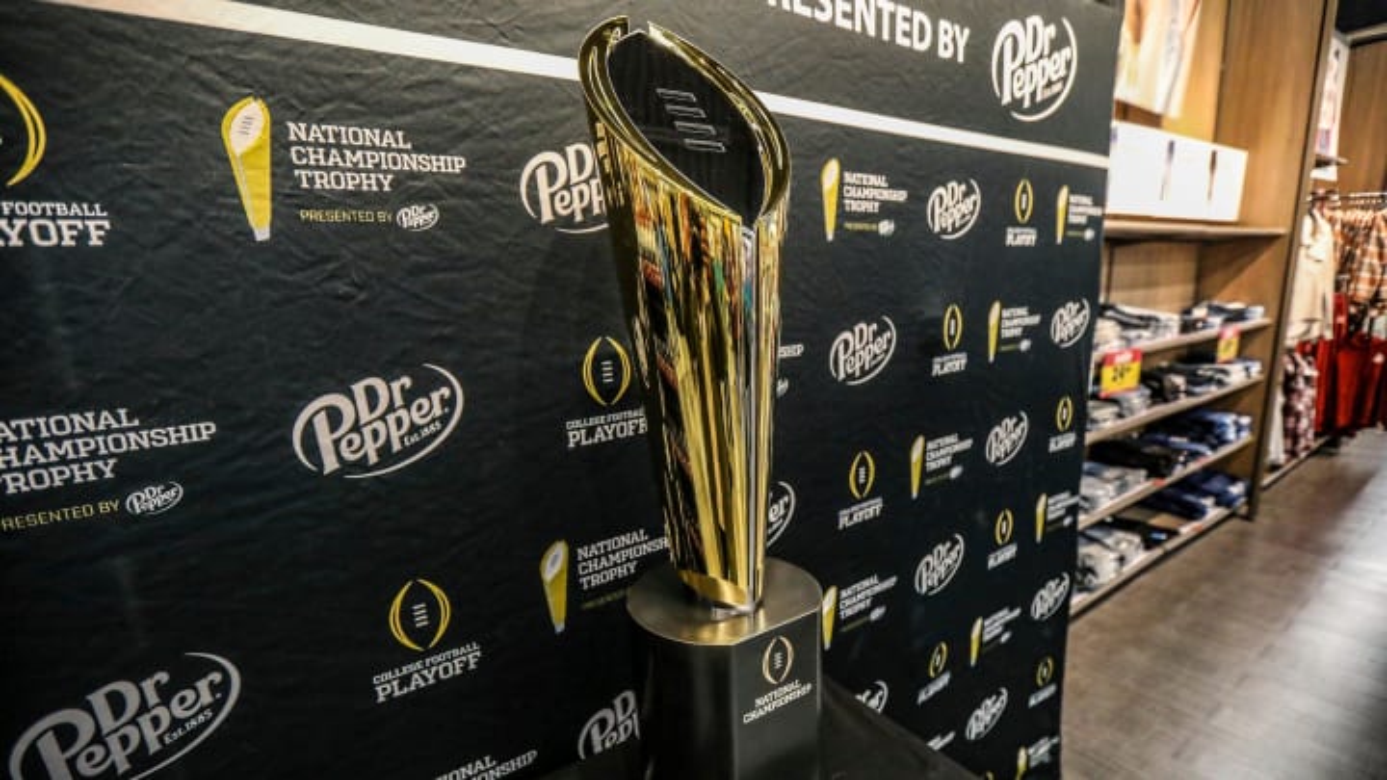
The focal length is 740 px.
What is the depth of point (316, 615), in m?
0.967
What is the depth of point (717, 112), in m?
0.874
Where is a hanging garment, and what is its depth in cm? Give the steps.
Pixel: (1312, 282)
Edges: (1308, 338), (1318, 212)
Size in the image = √((1318 − 1308)² + (338 − 212)²) = 126 px
Physical size ≈ 70.0 cm
Depth = focal length × physical size ÷ size in the image = 740 × 70.0 ÷ 126 = 411.1 cm
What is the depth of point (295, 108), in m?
0.894
